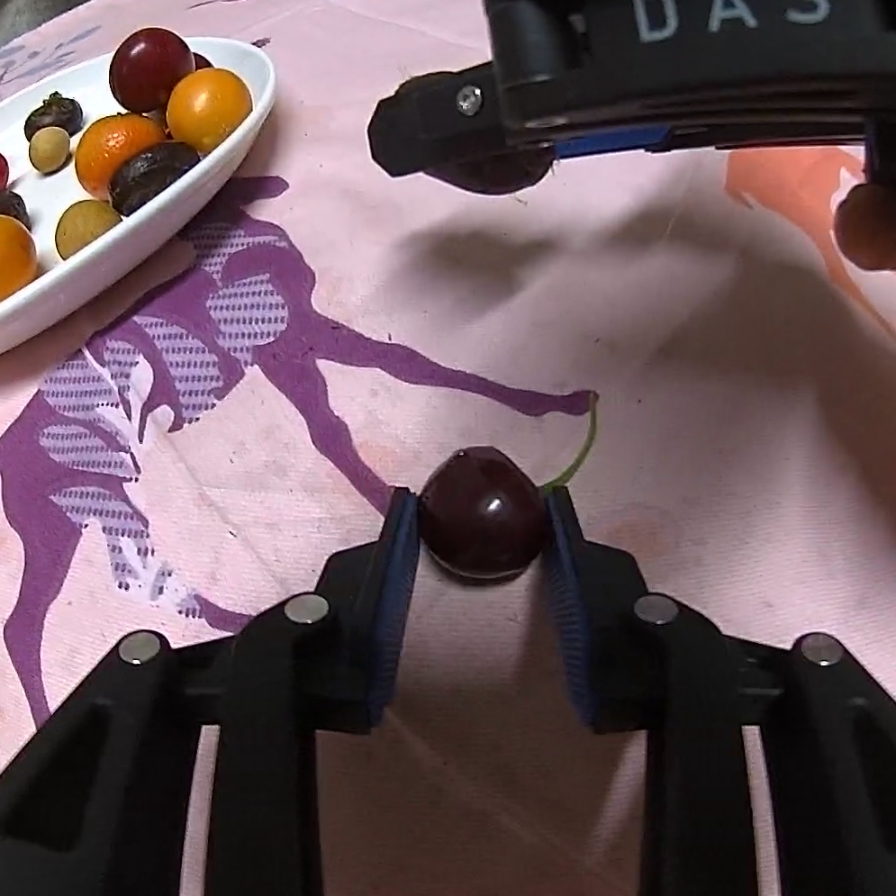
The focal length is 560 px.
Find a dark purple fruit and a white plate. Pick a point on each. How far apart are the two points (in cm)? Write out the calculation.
Dark purple fruit: at (484, 514), depth ≈ 10.7 cm
White plate: at (63, 286), depth ≈ 12.8 cm
Difference across the image ≈ 13.4 cm
Depth difference = 12.8 - 10.7 = 2.1 cm
Straight-line distance = √(difference across the image² + depth difference²) = √(13.4² + 2.1²) = 13.6 cm
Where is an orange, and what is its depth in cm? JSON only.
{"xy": [118, 136], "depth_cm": 17.3}
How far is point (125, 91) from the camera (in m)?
0.174
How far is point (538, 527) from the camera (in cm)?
11.1
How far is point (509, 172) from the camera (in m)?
0.116
